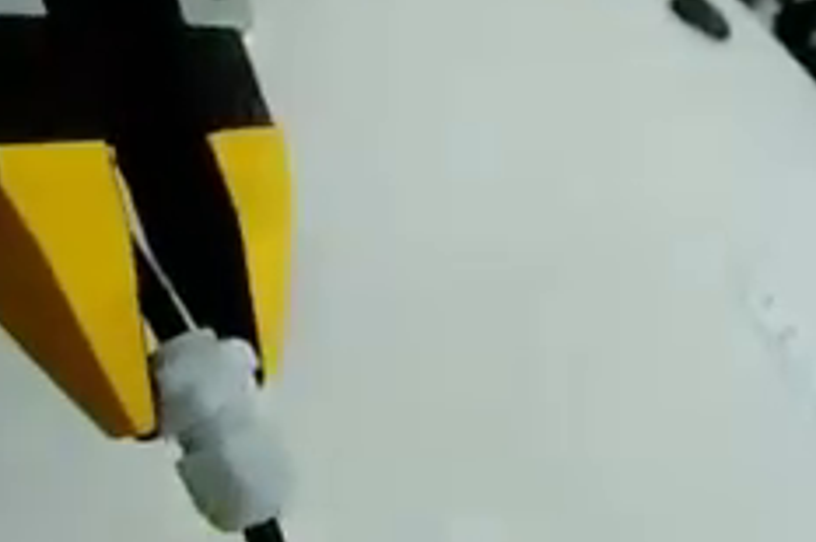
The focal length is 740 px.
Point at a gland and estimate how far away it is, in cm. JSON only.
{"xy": [218, 431], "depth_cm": 11.0}
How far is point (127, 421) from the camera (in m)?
0.105
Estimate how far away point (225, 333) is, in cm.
12.2
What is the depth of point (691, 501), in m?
0.368
